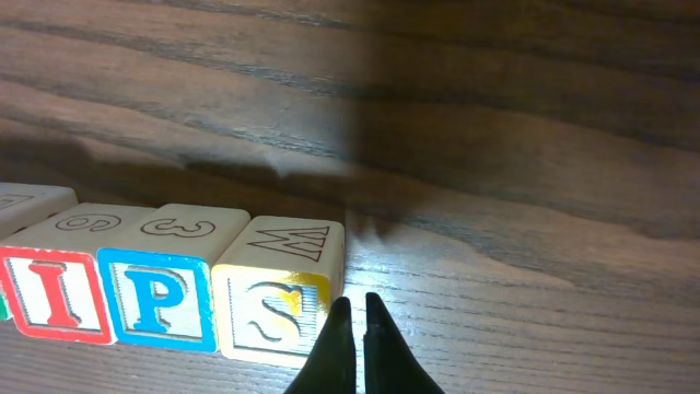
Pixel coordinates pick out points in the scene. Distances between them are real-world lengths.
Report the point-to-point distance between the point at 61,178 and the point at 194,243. approximately 6.2 cm
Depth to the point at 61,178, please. approximately 11.7 cm
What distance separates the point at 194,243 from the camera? approximately 9.4 cm
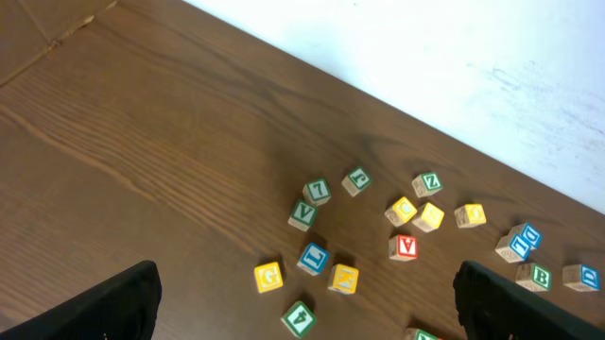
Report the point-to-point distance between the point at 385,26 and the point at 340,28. approximately 7.4 cm
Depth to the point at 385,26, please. approximately 45.8 cm
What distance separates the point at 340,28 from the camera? approximately 49.5 cm
